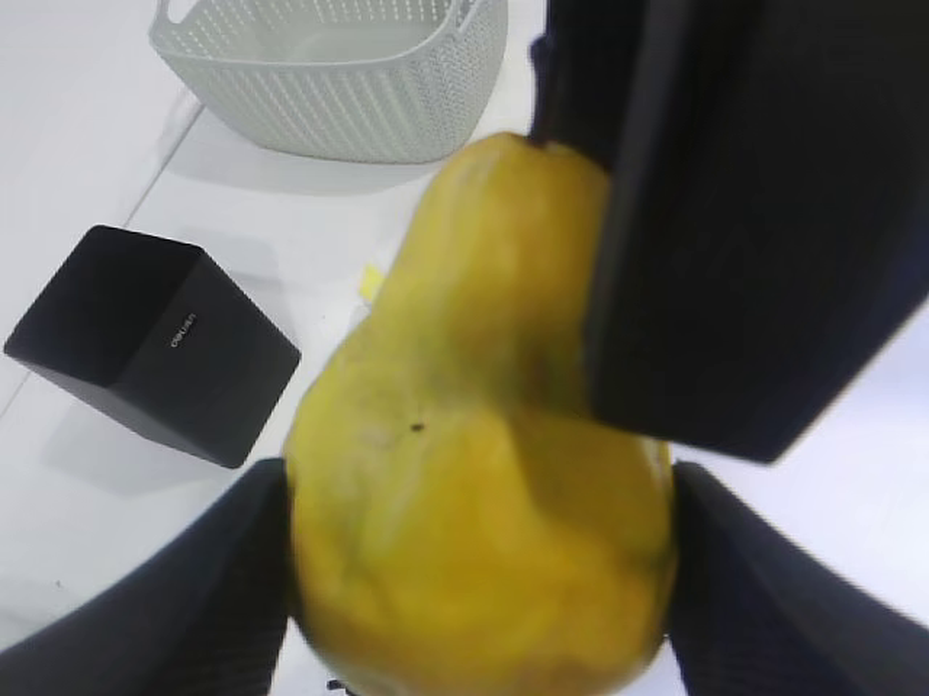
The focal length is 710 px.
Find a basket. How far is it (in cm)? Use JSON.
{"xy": [356, 80], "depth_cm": 38.2}
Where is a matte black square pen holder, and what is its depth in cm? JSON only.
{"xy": [140, 326], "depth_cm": 30.7}
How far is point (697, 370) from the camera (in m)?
0.073
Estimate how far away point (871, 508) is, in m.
0.293
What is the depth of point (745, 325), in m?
0.067
